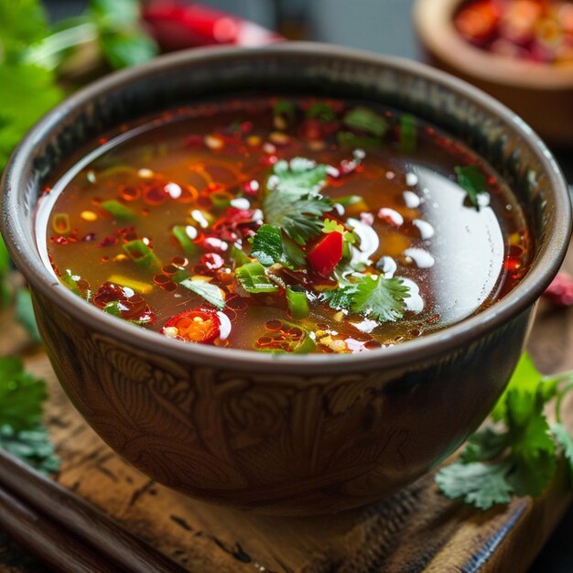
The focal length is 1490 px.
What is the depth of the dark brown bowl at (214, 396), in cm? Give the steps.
Edges: (0, 225), (571, 225)
Physical span ≈ 14.7 cm
Span in the image = 571 - 0 = 571 px
Distance = focal length × physical span / span in the image = 1490 × 14.7 / 571 = 38.4 cm
